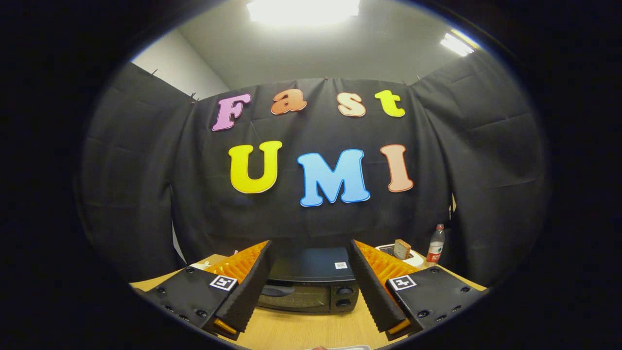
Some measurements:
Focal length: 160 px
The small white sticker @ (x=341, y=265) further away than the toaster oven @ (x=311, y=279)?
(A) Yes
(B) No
A
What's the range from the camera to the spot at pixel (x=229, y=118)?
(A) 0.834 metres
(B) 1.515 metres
A
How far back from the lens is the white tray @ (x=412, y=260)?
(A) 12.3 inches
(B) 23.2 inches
A
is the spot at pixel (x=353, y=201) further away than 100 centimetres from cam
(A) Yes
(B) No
B
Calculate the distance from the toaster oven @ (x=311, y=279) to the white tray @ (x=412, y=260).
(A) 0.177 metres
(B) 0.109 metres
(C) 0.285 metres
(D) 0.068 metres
C
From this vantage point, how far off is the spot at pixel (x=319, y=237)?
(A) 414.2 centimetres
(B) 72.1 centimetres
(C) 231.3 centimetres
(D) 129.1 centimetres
B
